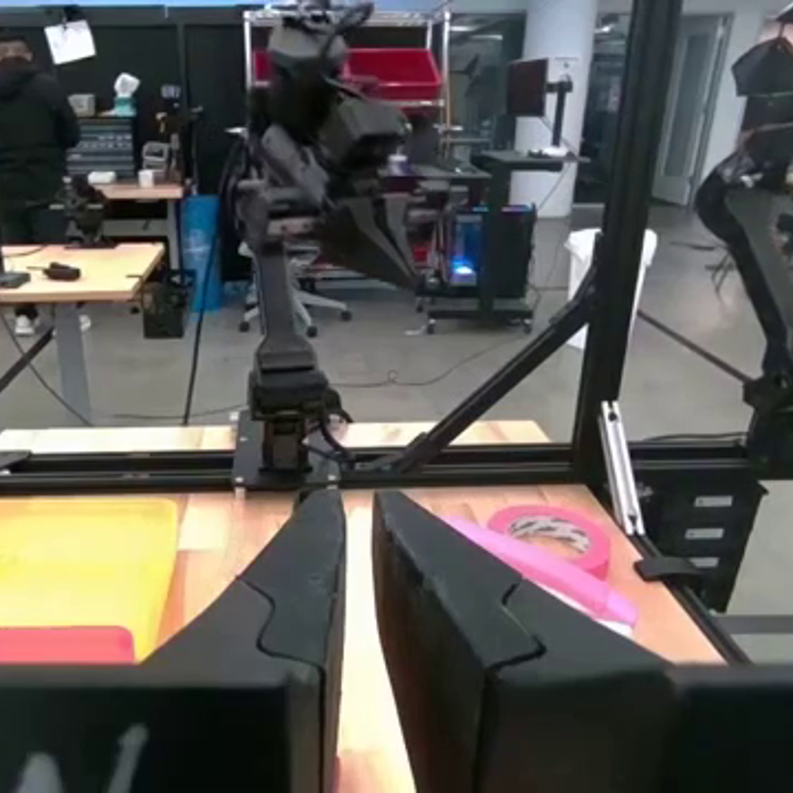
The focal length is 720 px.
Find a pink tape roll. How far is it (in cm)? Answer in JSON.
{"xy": [534, 520], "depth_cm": 75.5}
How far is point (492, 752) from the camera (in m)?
0.060
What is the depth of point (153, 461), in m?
0.879
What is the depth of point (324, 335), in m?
3.948
